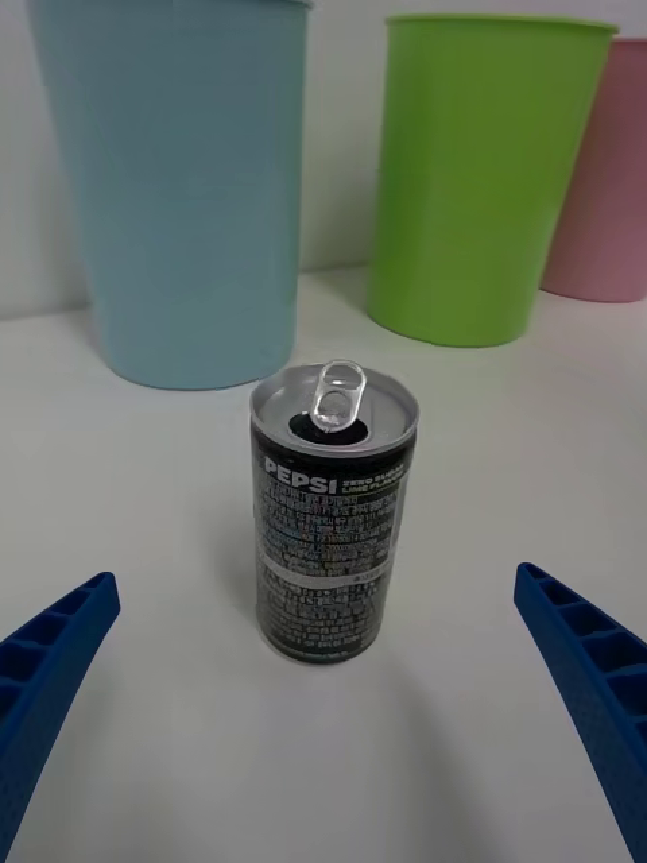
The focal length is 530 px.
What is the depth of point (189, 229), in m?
0.31
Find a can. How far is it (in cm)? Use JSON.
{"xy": [334, 509], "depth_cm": 15.5}
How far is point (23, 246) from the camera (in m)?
0.43
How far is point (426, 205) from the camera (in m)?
0.40
